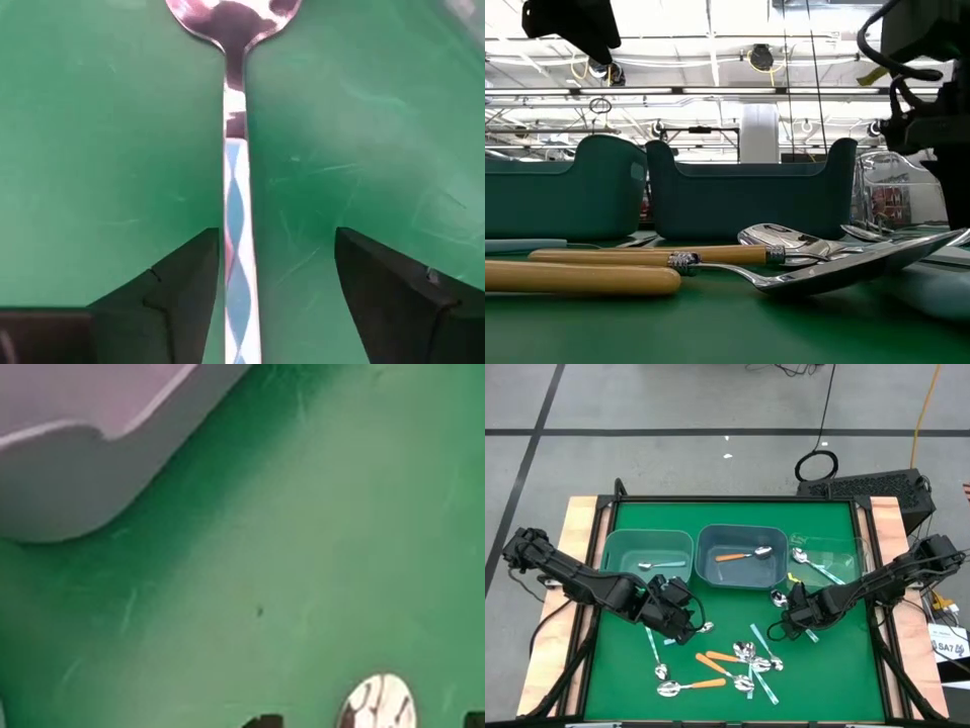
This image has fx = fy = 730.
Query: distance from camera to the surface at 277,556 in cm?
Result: 29.4 centimeters
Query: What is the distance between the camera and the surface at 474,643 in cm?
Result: 28.1 centimeters
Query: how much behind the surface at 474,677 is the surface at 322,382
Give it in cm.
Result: 4.2 centimeters
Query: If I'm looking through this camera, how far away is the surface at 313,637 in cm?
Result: 28.3 centimeters
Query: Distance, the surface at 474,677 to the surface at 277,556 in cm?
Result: 9.2 centimeters
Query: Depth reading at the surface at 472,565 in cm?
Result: 29.2 centimeters
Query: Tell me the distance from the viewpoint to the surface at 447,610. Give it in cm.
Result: 28.6 centimeters
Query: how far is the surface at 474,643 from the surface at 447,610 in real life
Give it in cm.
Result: 1.7 centimeters
